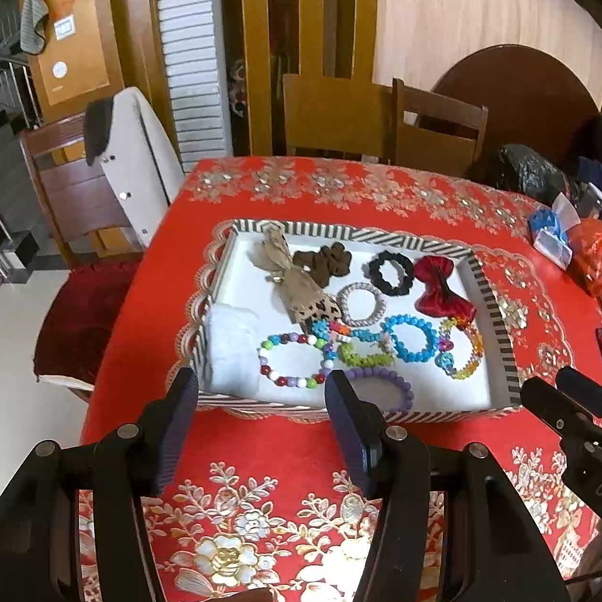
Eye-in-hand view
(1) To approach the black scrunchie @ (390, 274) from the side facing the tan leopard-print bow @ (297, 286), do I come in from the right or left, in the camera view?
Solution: left
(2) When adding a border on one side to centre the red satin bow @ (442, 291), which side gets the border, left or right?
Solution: right
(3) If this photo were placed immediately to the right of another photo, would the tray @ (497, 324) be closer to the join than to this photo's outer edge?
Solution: no
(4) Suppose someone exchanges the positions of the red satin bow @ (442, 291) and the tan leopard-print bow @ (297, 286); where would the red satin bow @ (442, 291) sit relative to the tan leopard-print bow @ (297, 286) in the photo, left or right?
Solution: left
